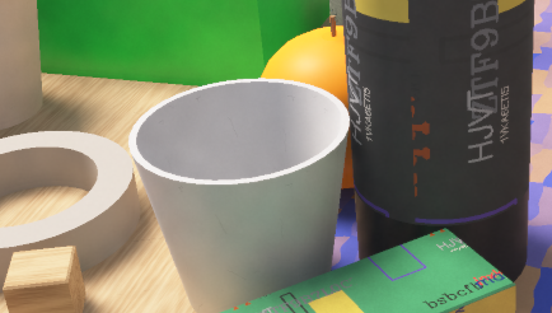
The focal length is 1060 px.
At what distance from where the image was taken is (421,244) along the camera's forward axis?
0.42m

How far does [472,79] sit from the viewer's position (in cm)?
39.9

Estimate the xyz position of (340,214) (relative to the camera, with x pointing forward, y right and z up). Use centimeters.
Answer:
(51.9, 3.2, -2.8)

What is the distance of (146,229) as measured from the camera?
0.52 m

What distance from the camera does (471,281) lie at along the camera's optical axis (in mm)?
396

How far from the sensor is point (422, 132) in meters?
0.41

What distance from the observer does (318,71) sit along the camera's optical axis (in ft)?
1.62

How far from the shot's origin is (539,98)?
605 millimetres

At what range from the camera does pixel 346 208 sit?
0.52 meters

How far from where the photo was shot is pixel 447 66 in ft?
1.30

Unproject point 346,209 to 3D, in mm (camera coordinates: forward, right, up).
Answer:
(523, 35, -26)

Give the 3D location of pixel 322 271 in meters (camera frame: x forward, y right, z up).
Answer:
(0.445, 0.020, -0.048)
